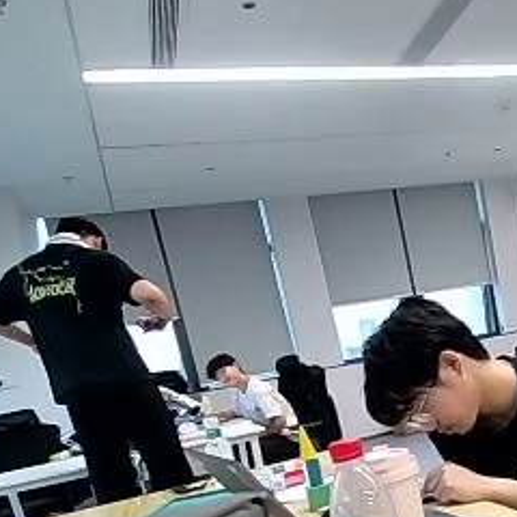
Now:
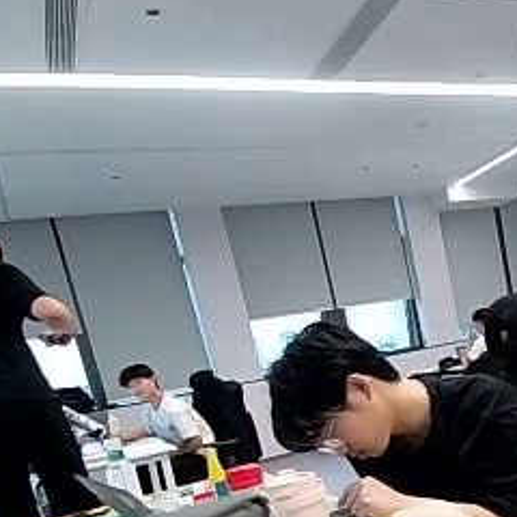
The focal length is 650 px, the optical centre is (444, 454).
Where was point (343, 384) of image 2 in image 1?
[436, 360]
